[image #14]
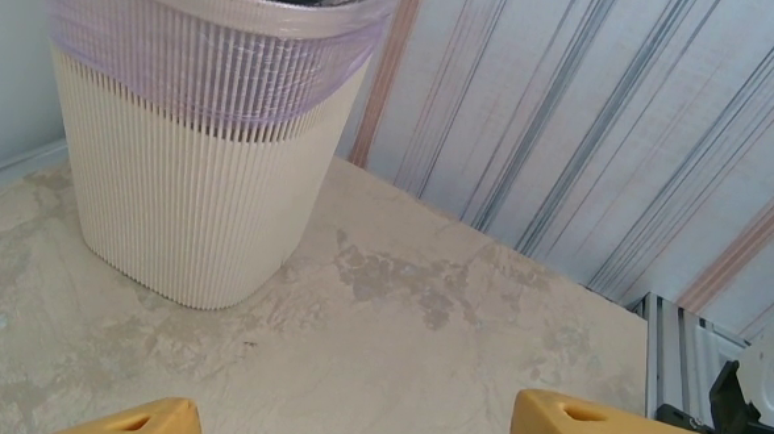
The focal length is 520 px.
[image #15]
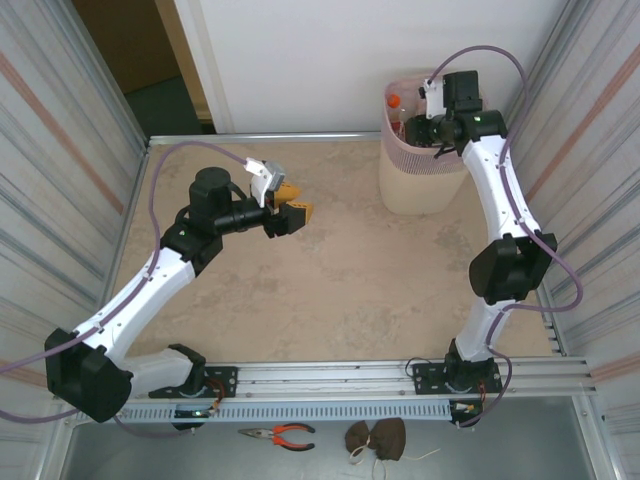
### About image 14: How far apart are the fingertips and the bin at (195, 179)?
12.5 inches

